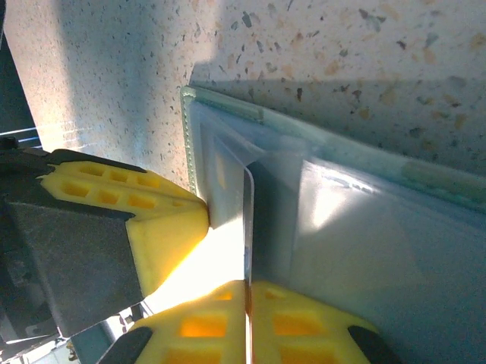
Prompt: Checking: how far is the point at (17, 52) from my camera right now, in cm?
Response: Estimated at 40.7cm.

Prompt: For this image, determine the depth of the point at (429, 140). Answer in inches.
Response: Its depth is about 2.5in.

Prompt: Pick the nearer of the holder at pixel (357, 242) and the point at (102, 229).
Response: Going with the holder at pixel (357, 242).

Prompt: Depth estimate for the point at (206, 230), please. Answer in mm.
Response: That's 133mm.

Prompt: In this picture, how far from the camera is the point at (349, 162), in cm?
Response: 7.4cm.

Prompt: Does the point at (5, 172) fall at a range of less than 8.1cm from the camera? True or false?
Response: False.

